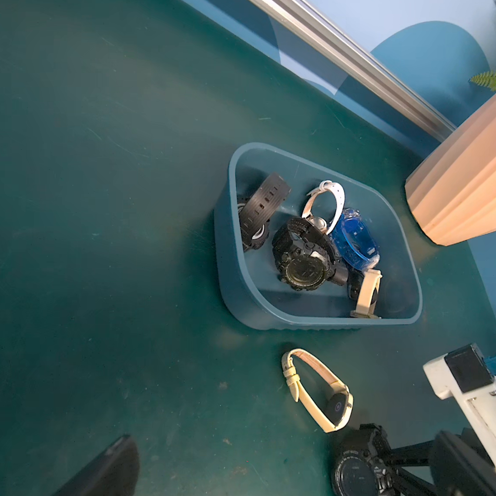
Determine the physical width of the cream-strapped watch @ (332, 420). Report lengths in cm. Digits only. 4.2
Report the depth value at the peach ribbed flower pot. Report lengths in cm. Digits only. 45.4
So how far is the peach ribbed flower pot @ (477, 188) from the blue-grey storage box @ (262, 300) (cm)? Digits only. 42.2
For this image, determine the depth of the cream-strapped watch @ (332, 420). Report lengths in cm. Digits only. 26.4
